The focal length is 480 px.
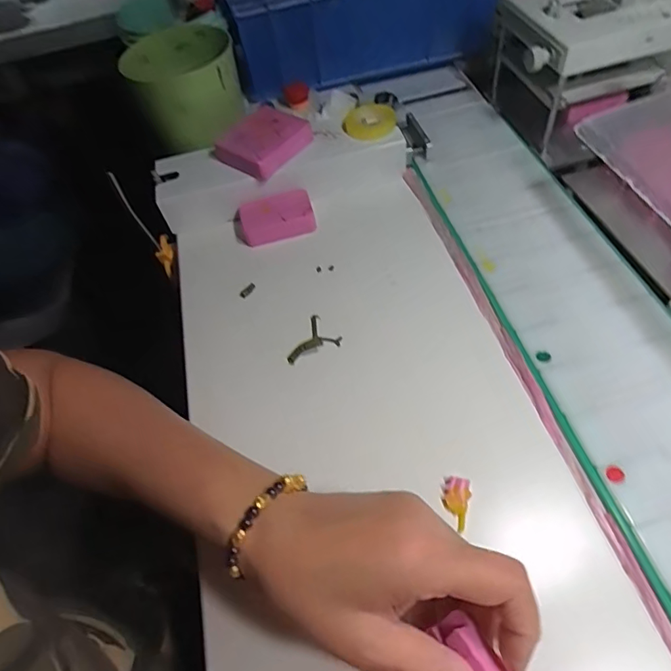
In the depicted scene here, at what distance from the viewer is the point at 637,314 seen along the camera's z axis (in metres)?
0.371

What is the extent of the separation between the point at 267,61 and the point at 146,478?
62.5 centimetres

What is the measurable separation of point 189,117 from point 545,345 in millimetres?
419

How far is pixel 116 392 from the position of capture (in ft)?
1.040

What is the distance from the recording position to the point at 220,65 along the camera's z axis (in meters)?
0.480

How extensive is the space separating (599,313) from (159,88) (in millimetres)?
449

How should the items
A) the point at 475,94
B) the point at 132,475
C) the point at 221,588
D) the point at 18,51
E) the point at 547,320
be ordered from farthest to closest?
1. the point at 18,51
2. the point at 475,94
3. the point at 547,320
4. the point at 221,588
5. the point at 132,475

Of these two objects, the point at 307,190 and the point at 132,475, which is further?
the point at 307,190

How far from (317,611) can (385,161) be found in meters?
0.420

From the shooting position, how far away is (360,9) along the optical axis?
22.25 inches

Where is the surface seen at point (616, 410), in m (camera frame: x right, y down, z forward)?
(0.194, 0.051, 0.330)

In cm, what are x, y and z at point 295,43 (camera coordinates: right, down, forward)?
(-5.5, -39.5, 64.7)

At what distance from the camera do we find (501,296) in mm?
402

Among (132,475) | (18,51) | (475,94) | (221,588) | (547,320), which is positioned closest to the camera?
(132,475)

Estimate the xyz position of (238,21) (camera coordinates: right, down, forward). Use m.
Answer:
(-0.112, -0.362, 0.552)

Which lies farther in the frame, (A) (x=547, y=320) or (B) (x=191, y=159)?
(B) (x=191, y=159)

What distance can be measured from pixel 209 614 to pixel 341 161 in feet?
1.332

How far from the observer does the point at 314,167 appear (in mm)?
488

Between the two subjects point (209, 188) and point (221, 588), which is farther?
point (209, 188)

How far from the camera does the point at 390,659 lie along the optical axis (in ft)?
0.663

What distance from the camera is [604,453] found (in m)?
0.316

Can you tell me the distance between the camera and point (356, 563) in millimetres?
202

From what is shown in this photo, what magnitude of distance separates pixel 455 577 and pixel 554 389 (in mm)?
198
